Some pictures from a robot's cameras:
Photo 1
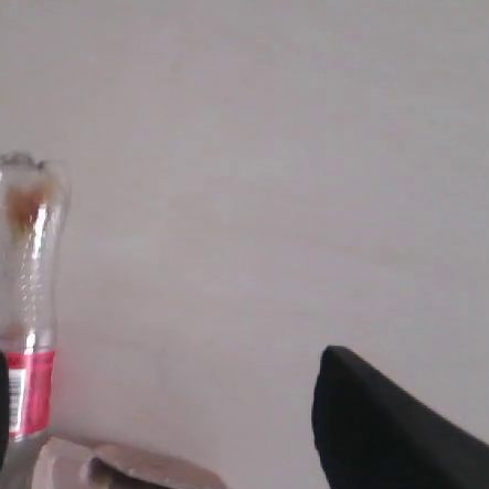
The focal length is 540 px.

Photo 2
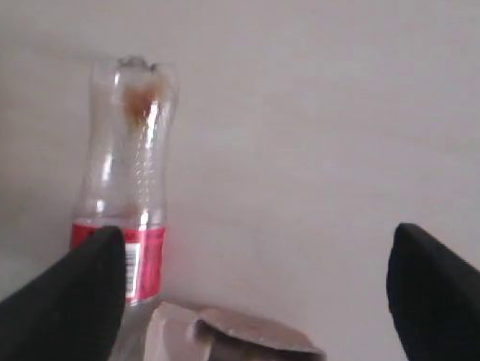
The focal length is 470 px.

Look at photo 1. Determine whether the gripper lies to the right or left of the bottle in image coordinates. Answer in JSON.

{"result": "right"}

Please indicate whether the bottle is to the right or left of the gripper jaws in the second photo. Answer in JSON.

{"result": "left"}

